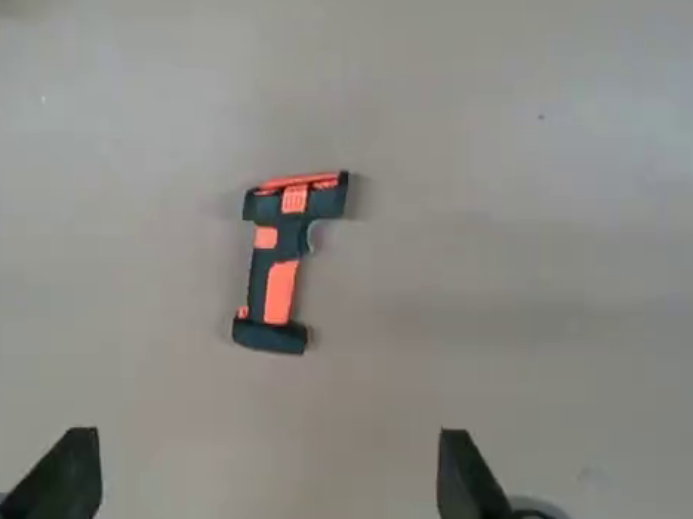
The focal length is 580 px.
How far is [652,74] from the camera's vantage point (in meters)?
0.593

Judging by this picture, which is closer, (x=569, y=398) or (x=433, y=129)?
(x=433, y=129)

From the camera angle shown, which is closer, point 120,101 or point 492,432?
point 120,101

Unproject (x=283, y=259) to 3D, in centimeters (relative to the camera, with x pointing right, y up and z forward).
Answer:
(-6.5, 0.0, 58.5)

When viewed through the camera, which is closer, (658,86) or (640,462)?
(658,86)

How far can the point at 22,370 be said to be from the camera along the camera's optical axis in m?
0.612

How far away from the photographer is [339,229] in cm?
60.4

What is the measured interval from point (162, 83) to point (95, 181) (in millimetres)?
123

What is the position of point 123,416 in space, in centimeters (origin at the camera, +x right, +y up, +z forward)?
(-25.0, -17.6, 62.7)

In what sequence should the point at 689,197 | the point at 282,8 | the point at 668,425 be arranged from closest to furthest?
the point at 282,8, the point at 689,197, the point at 668,425

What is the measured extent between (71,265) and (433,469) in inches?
18.03

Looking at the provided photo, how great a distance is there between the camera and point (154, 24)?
0.556 m

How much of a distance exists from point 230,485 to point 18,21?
1.789 feet

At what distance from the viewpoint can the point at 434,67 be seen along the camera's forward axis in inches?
22.81

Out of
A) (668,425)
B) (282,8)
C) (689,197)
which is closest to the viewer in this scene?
(282,8)

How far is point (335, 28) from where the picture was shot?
56.7 centimetres

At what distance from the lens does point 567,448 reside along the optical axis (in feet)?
2.168

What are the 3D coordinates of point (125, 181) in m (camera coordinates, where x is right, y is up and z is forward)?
(-0.231, 0.082, 0.582)

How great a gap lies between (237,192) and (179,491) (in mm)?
349

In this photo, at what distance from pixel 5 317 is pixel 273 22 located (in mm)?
425

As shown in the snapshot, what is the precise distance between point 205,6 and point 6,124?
23.9 cm

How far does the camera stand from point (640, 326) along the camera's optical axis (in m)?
0.639

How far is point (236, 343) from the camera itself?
620mm
